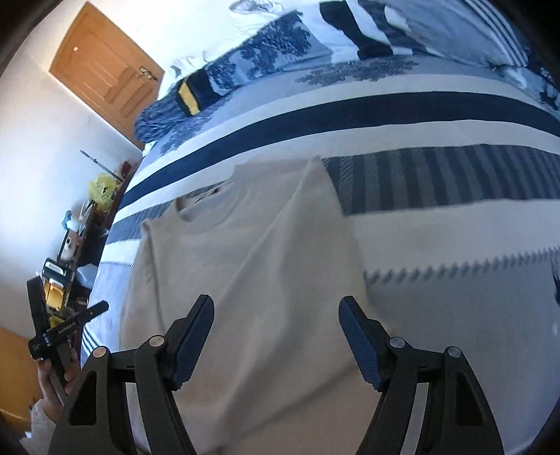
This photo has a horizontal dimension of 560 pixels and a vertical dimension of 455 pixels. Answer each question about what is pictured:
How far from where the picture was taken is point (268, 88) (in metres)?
0.501

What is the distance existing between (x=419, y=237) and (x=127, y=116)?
2.577 metres

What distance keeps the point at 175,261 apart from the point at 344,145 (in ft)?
1.039

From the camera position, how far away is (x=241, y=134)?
1.411 ft

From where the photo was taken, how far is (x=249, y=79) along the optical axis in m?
0.574

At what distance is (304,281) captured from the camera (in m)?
0.205

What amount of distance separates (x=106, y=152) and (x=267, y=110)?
2.324 m

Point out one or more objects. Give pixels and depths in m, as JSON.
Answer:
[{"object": "beige sweater", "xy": [252, 286], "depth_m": 0.229}, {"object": "bed", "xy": [455, 245], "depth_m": 0.163}]

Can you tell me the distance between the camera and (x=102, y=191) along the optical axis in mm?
1186

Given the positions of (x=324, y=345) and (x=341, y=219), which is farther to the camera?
(x=341, y=219)

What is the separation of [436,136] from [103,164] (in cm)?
261.2

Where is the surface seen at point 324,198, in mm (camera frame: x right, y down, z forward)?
(53, -48, 237)

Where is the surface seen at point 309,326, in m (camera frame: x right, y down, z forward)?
(0.029, 0.077, 0.183)

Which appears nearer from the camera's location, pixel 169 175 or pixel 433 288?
pixel 433 288

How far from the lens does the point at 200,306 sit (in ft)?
0.317

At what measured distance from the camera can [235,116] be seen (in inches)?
19.56

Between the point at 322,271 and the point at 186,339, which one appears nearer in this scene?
the point at 186,339

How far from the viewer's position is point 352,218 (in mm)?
232
